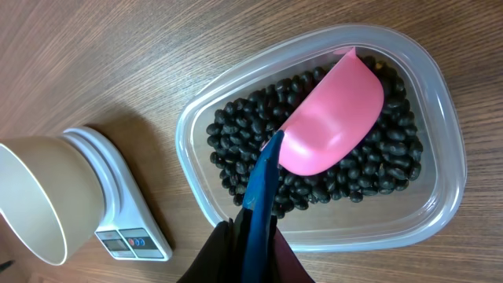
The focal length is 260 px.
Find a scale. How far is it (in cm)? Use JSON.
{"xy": [128, 233], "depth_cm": 36.4}
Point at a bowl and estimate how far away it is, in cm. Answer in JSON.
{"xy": [391, 220], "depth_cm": 13.9}
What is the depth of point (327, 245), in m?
0.155
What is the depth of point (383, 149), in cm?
15.3
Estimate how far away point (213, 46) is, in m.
0.226
